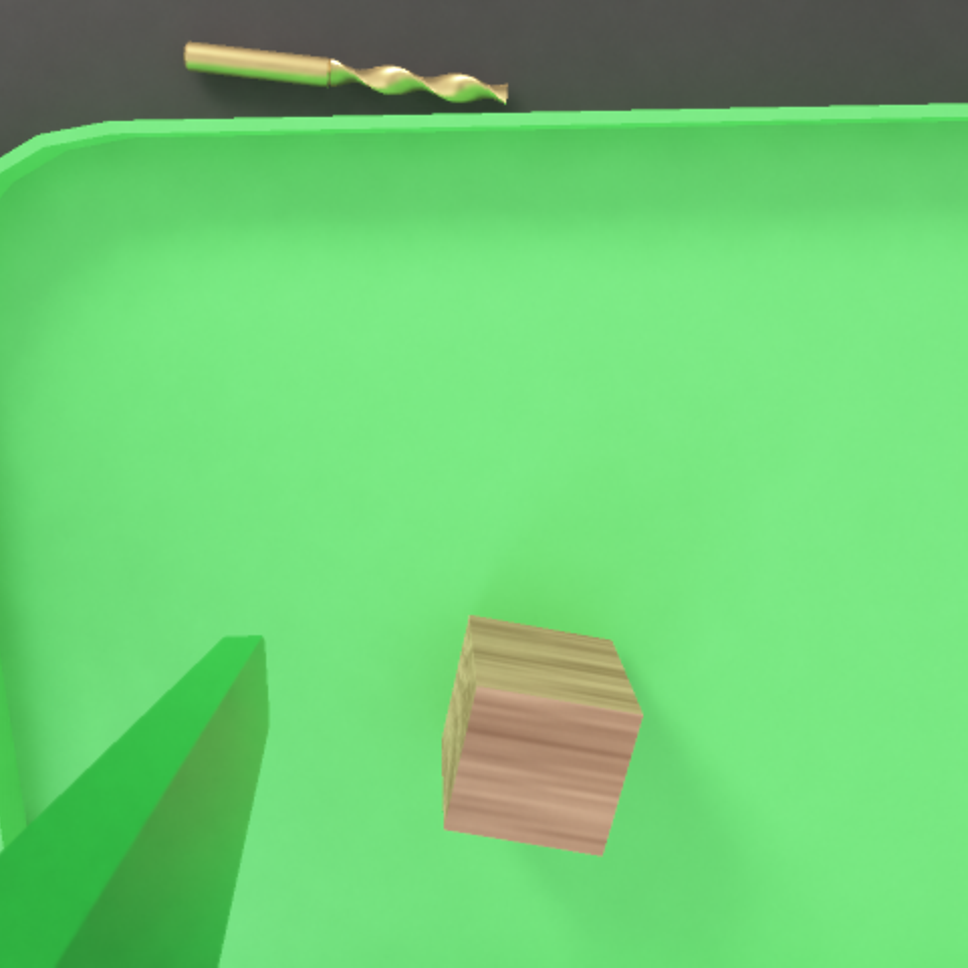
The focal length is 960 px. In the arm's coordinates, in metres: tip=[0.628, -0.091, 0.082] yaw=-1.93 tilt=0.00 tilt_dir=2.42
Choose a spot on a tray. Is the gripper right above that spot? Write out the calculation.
Tray: at (545, 452)
Spot straight below the gripper: (534, 456)
Offset right in the picture ≈ 0.003 m
Offset up in the picture ≈ 0.001 m
Picture right, in the arm's axes = (cos(yaw), sin(yaw)) = (cos(-1.93), sin(-1.93)) = (-0.352, -0.936)
Picture up, in the arm's axes = (-sin(yaw), cos(yaw)) = (0.936, -0.352)
Move = offset right × picture right + offset up × picture up = 0.003 × (-0.352, -0.936) + 0.001 × (0.936, -0.352) = (0.000, -0.003) m
New position = tip + move = (0.628, -0.091) + (0.000, -0.003) = (0.628, -0.094) m
Distance to move = √(0.000² + (-0.003)²) = 0.003 m
Lined up (within 0.02 m)? 0.003 < 0.02, so yes
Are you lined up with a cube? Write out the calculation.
Cube: at (537, 737)
Spot straight below the gripper: (534, 456)
Offset right in the picture ≈ -0.002 m
Offset up in the picture ≈ -0.051 m
Picture right, in the arm's axes = (cos(yaw), sin(yaw)) = (cos(-1.93), sin(-1.93)) = (-0.352, -0.936)
Picture up, in the arm's axes = (-sin(yaw), cos(yaw)) = (0.936, -0.352)
Move = offset right × picture right + offset up × picture up = -0.002 × (-0.352, -0.936) + (-0.051) × (0.936, -0.352) = (-0.047, 0.020) m
New position = tip + move = (0.628, -0.091) + (-0.047, 0.020) = (0.581, -0.071) m
Distance to move = √((-0.047)² + 0.020²) = 0.051 m
Lined up (within 0.02 m)? 0.051 ≥ 0.02, so no
